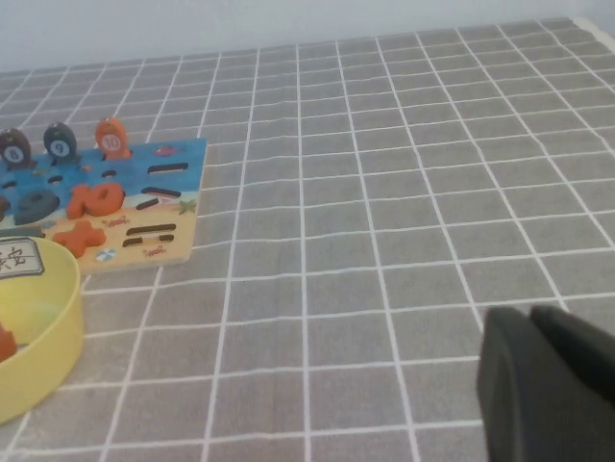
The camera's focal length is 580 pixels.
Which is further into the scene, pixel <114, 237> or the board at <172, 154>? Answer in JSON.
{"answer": "board at <172, 154>"}
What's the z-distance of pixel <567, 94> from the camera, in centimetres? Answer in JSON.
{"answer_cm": 53}
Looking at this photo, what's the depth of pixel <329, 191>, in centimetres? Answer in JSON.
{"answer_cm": 44}
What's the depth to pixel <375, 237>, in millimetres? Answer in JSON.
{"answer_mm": 391}
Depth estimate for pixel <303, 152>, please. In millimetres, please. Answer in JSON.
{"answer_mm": 497}
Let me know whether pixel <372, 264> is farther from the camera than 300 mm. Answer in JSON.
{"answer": true}
